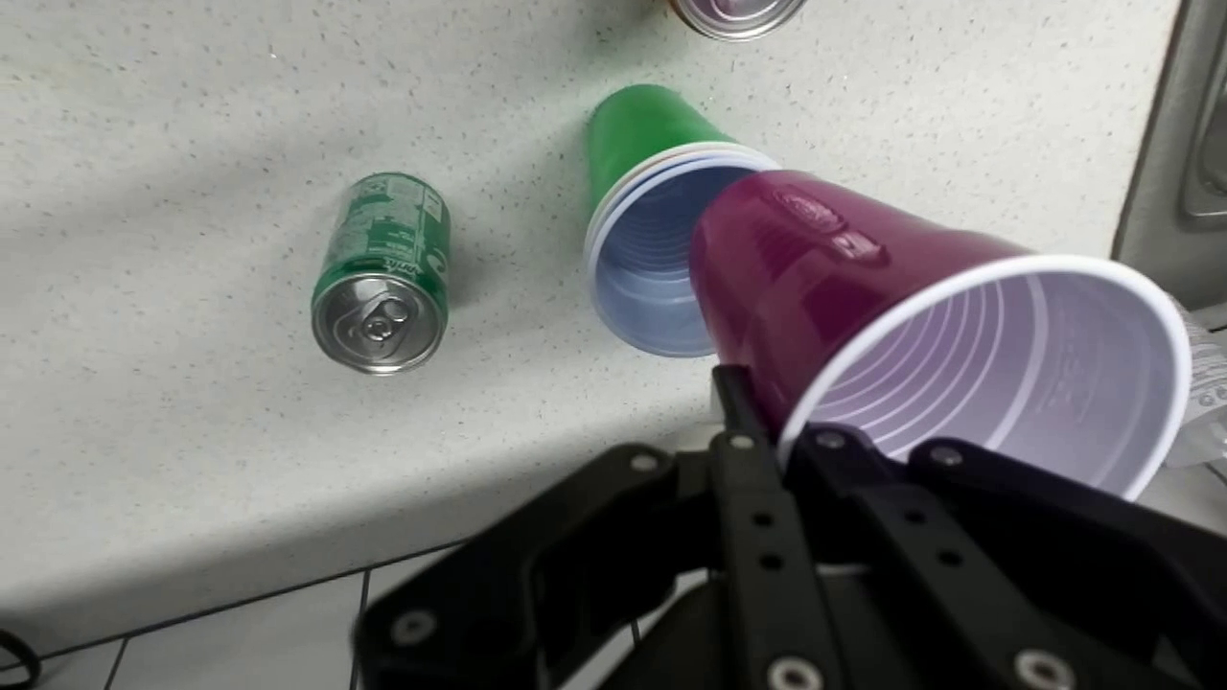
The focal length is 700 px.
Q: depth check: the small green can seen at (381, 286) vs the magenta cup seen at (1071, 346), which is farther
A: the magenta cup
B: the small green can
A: B
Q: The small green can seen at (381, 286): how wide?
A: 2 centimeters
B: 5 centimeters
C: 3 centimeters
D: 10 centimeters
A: B
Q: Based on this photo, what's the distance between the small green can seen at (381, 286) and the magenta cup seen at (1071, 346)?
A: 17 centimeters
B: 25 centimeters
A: B
